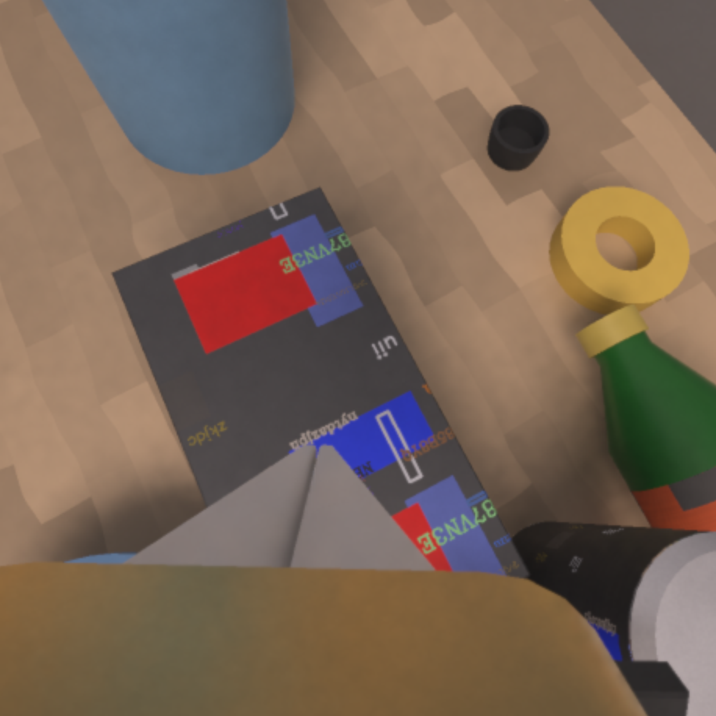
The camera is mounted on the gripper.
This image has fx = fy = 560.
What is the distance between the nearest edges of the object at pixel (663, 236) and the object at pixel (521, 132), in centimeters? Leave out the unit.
3.5
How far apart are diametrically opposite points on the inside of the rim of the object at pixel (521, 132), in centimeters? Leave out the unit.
2.7
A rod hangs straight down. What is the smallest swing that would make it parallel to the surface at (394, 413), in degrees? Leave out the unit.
90
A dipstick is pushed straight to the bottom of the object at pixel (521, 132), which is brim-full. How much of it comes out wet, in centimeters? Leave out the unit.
1.5
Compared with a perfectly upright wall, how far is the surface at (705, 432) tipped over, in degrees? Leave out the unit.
81
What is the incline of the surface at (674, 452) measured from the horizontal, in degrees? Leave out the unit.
38
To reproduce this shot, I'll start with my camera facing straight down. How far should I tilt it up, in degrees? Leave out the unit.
15
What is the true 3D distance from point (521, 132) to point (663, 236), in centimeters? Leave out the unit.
10.0
